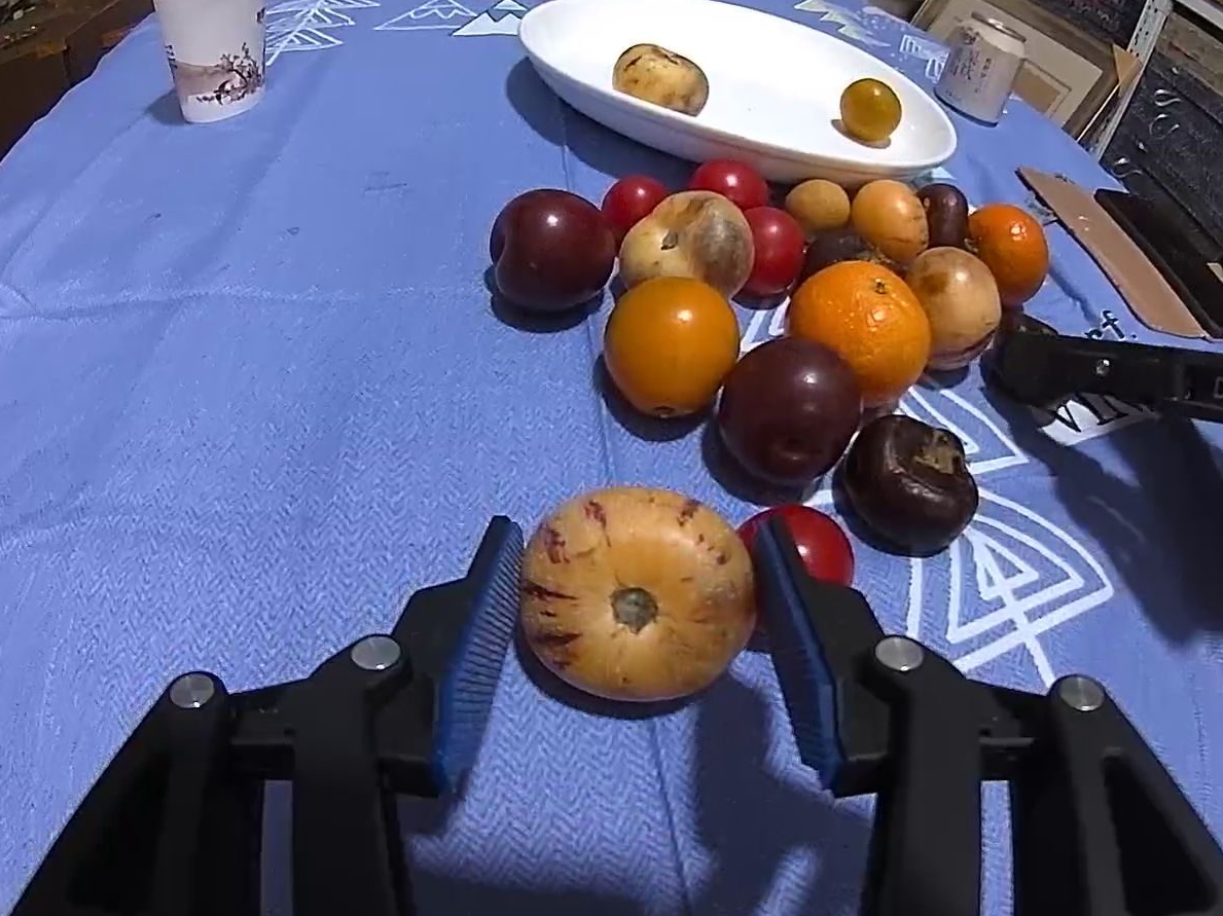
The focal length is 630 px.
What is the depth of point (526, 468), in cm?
16.1
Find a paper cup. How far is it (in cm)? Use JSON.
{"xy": [213, 9], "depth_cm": 22.4}
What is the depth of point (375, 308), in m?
0.19
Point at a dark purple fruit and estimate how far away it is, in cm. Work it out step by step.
Position in the image: (790, 403)
Endpoints: (755, 475), (820, 344)
Size in the image = √((820 − 755)² + (475 − 344)²) = 146 px
Physical size ≈ 3.7 cm
Distance = focal length × physical size ÷ size in the image = 630 × 3.7 ÷ 146 = 16.0 cm
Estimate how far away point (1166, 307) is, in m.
0.31
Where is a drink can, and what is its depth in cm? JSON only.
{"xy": [984, 50], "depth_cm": 41.7}
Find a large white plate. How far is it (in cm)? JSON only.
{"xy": [779, 74], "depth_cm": 39.4}
